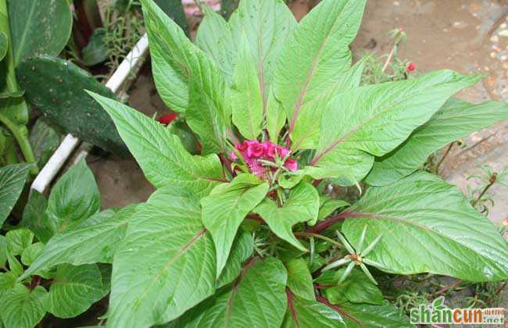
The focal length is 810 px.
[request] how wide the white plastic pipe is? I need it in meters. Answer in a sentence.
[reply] Side to side, the width of the white plastic pipe is about 0.028 meters.
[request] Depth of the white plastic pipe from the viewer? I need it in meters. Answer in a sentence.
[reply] Measured from the camera, the white plastic pipe is 0.872 meters away.
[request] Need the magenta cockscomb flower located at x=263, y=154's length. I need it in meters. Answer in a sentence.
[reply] Tip to tip, the magenta cockscomb flower located at x=263, y=154 measures about 0.055 meters.
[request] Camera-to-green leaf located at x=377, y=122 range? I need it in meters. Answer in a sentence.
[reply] Looking through the camera, the green leaf located at x=377, y=122 is about 0.646 meters away.
